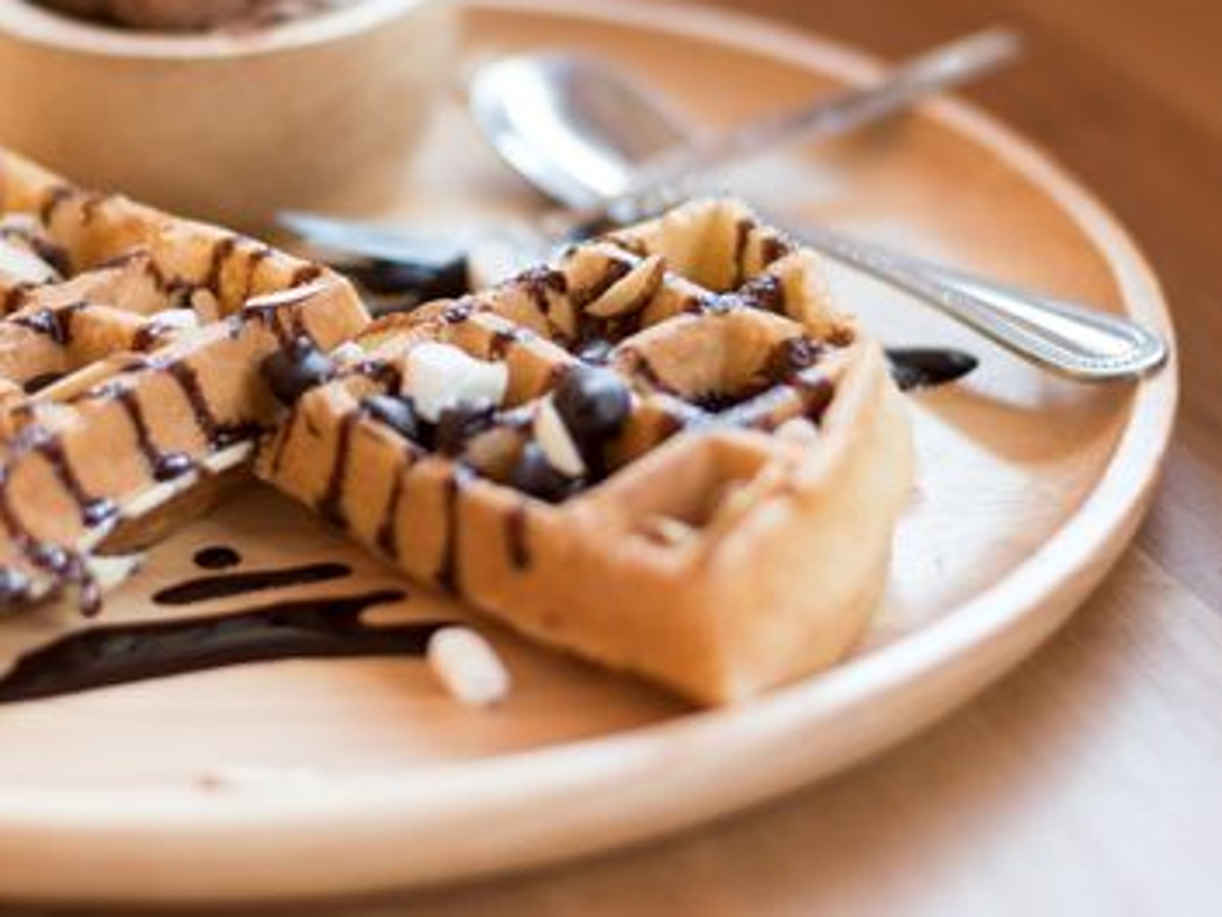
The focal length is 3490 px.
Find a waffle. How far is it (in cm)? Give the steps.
Location: (675, 460)
Opposite edges: (279, 432), (911, 481)
Apparent size = √((911 - 279)² + (481 - 432)²) = 634 px
Actual size ≈ 9.0 cm
Distance = focal length · actual size / apparent size = 3490 · 9.0 / 634 = 49.5 cm
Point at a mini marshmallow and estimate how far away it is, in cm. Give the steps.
Location: (449, 380)
Opposite edges: (404, 376), (508, 380)
Apparent size = √((508 - 404)² + (380 - 376)²) = 104 px
Actual size ≈ 1.5 cm
Distance = focal length · actual size / apparent size = 3490 · 1.5 / 104 = 50.3 cm
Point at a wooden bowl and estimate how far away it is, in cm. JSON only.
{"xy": [220, 81], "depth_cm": 58.4}
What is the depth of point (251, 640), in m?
0.498
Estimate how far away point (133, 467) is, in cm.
51.0
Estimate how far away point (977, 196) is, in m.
0.613
